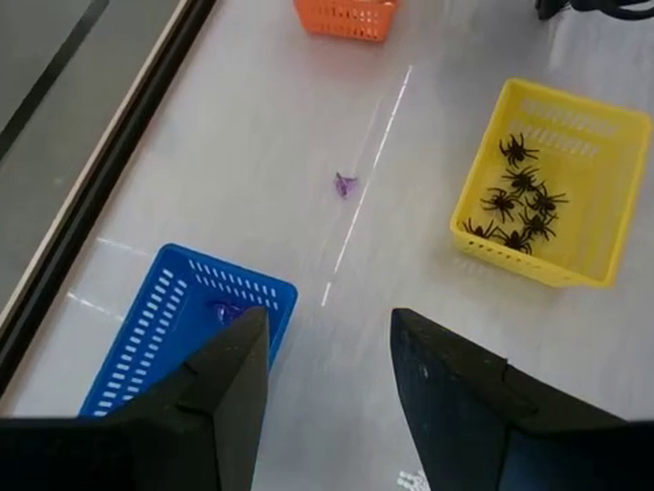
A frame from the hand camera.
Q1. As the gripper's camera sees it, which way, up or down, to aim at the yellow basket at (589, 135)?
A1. up

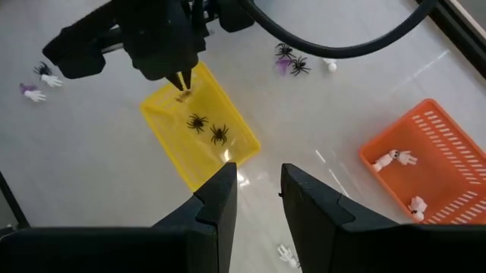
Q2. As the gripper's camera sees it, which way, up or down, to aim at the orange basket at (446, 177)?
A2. down

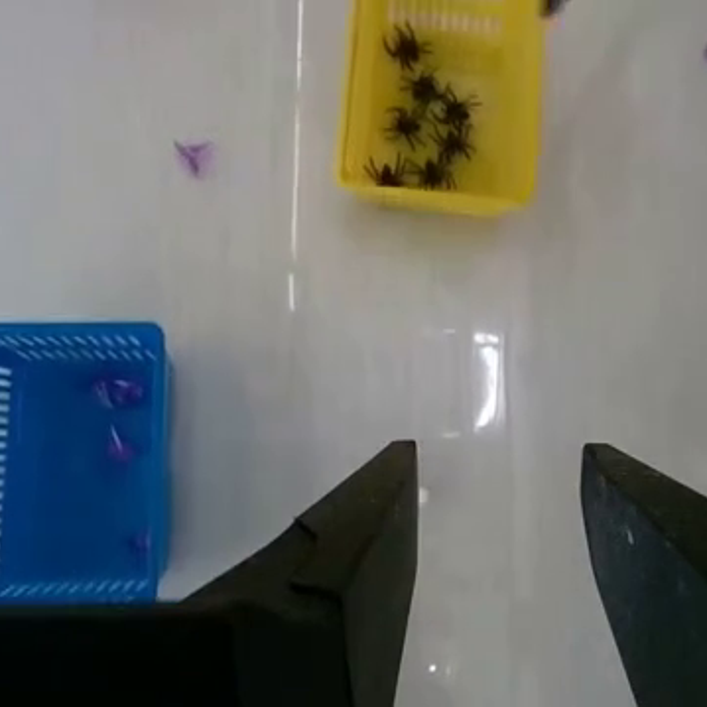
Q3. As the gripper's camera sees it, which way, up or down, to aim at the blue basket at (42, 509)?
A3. down

